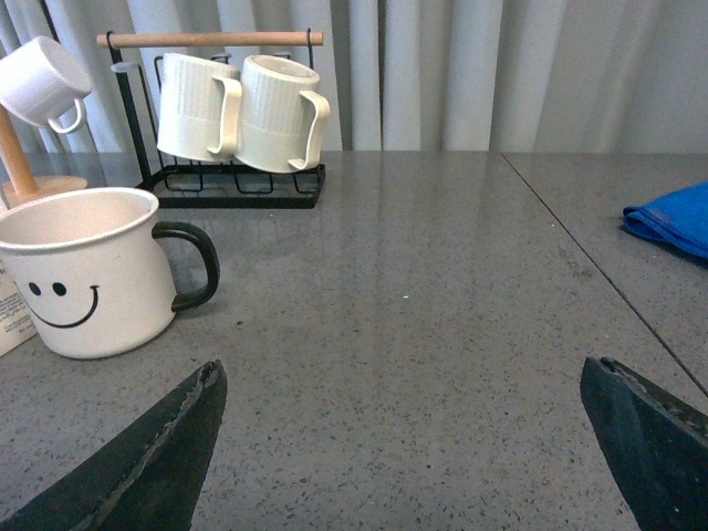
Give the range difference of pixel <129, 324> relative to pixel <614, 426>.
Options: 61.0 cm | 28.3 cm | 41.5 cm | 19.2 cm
19.2 cm

